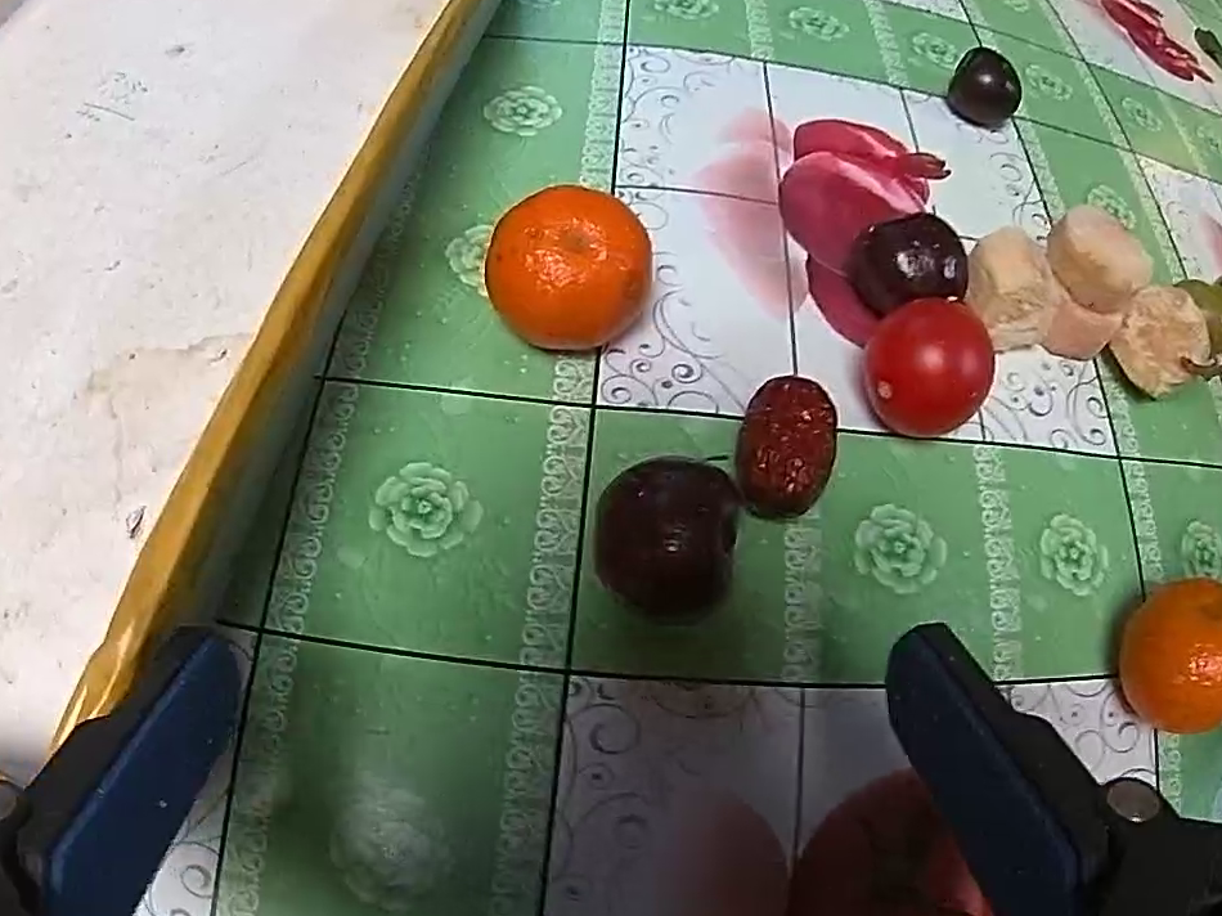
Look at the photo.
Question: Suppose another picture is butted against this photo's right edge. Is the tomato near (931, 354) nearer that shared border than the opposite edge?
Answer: Yes

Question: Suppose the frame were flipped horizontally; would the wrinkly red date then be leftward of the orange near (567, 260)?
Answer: Yes

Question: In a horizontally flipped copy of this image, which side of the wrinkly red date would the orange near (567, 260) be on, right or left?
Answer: Right

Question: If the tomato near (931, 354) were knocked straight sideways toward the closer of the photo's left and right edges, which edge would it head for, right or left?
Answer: Right

